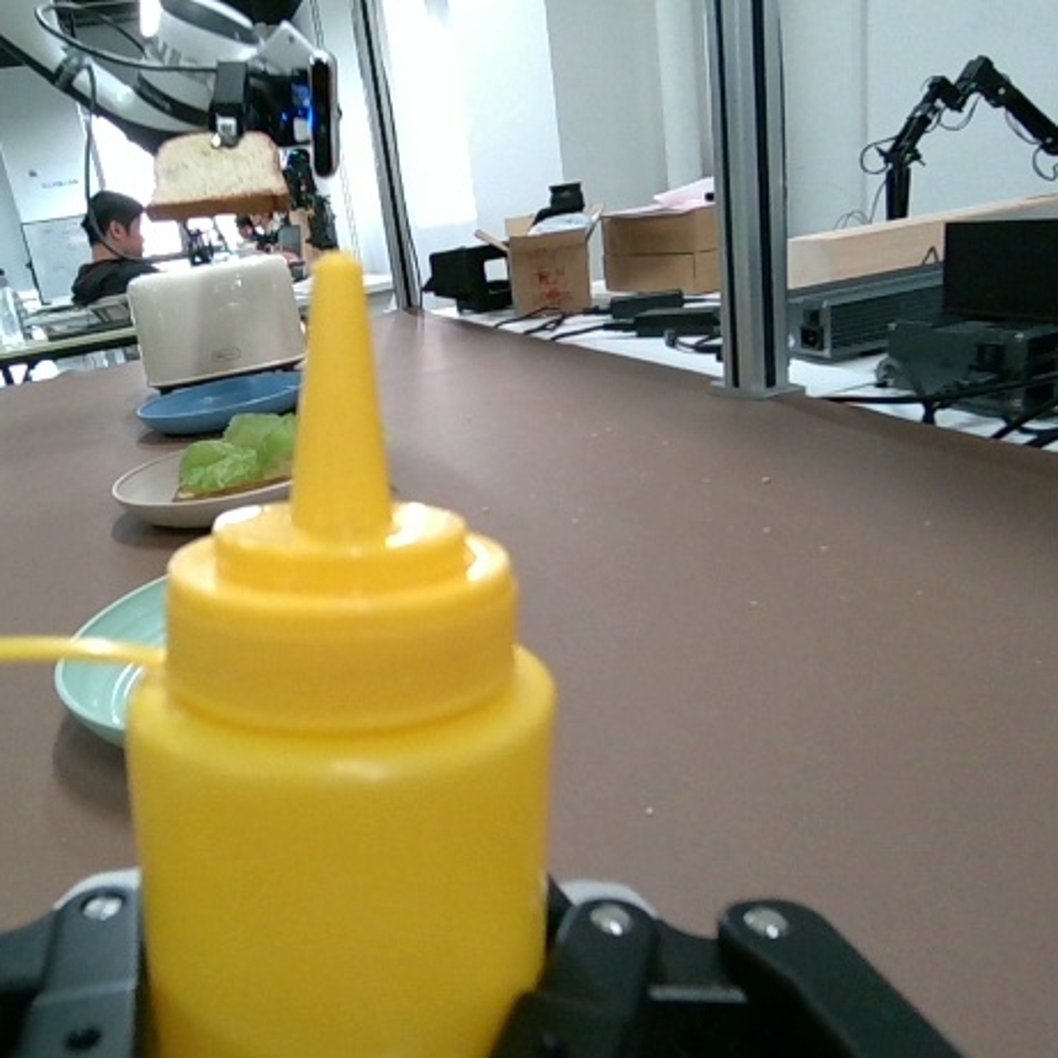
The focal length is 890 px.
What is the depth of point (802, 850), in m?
0.249
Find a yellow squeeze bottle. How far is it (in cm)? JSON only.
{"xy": [338, 735], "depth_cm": 8.9}
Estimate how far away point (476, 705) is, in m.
0.094
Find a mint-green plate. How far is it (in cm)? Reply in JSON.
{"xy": [88, 703], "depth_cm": 35.7}
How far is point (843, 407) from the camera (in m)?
0.677
